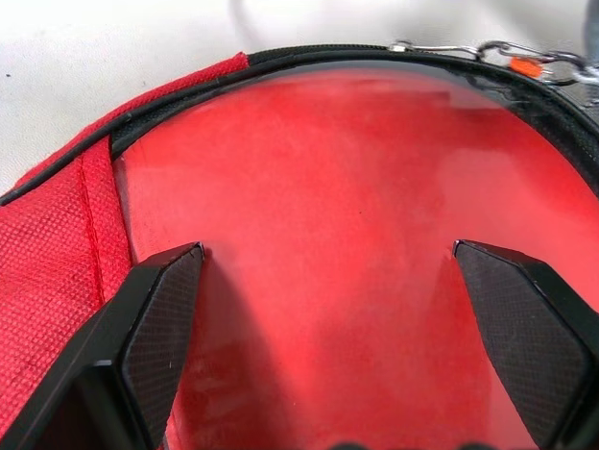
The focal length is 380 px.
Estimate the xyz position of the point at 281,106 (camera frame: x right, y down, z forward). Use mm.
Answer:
(-6, -39, 123)

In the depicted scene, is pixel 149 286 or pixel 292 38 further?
pixel 292 38

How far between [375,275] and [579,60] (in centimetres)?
14.4

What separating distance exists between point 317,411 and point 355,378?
1.2 cm

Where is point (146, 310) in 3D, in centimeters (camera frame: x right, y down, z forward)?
(-2.7, 1.5, 6.6)

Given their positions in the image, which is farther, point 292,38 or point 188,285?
point 292,38

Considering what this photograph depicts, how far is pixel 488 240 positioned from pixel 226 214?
7.6 centimetres

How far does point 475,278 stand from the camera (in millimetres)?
94

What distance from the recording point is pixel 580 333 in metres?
0.06

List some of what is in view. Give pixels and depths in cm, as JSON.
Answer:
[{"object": "table tennis paddle", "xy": [355, 166], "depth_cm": 11.5}]

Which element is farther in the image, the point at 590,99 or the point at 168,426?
the point at 590,99

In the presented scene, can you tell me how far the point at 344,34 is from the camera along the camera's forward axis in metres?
0.16

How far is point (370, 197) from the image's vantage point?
4.38 inches

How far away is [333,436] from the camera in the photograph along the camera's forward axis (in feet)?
0.29

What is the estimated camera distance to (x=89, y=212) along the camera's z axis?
0.10 metres

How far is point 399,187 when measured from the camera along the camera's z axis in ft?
0.37

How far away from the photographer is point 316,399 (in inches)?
3.55

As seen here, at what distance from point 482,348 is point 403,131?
68 millimetres
